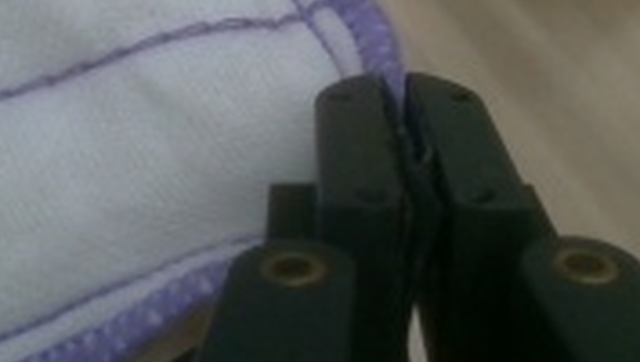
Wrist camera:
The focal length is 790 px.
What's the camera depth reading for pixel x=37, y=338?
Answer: 0.114 m
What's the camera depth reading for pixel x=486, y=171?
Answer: 0.081 m
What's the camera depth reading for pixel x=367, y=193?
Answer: 0.079 m
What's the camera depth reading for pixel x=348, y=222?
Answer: 0.077 m
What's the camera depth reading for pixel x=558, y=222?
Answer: 0.132 m
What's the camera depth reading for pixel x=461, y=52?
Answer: 0.135 m
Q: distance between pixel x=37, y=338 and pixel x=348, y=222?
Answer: 0.059 m
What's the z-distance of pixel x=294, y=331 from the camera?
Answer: 0.063 m
